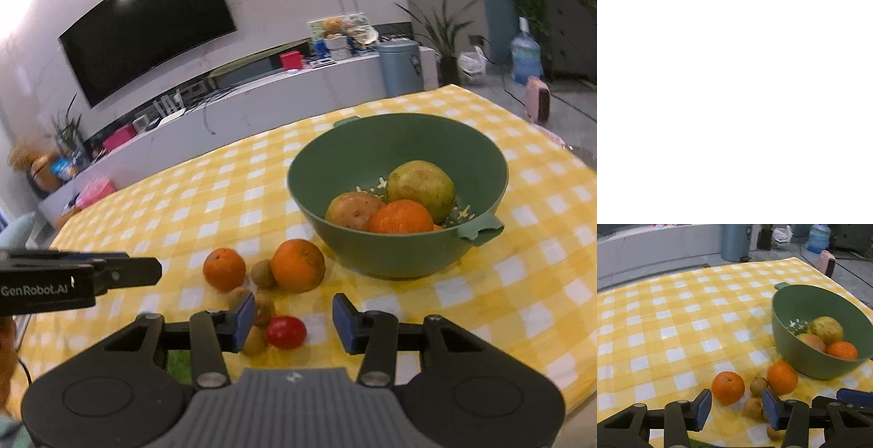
The distance separating the grey-blue pedal bin @ [737, 237] and the spot at [805, 387] is roughly 1.51 m.
Taking depth into account, the grey tiled floor @ [868, 280] and the spot at [614, 234] are 2.63 m apart.
The grey tiled floor @ [868, 280] is more remote from the camera than the spot at [678, 235] by 0.40 m.
From the viewpoint of this photo, the grey-blue pedal bin @ [737, 237] is 1.49 m away.
From the lens, the spot at [805, 387] is about 0.28 m away.
